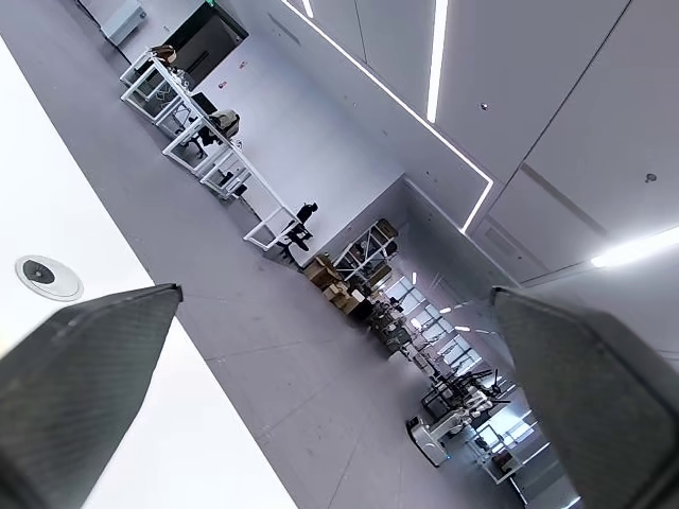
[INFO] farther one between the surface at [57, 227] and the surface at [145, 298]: the surface at [57, 227]
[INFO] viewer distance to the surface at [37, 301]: 28 centimeters
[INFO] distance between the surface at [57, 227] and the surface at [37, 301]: 13 centimeters
